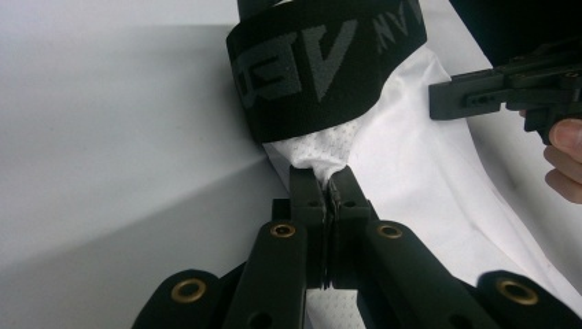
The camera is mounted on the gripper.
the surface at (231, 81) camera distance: 14 centimetres
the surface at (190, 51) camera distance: 13 centimetres
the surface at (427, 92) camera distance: 19 centimetres
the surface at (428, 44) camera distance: 26 centimetres
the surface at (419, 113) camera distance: 19 centimetres
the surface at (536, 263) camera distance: 20 centimetres
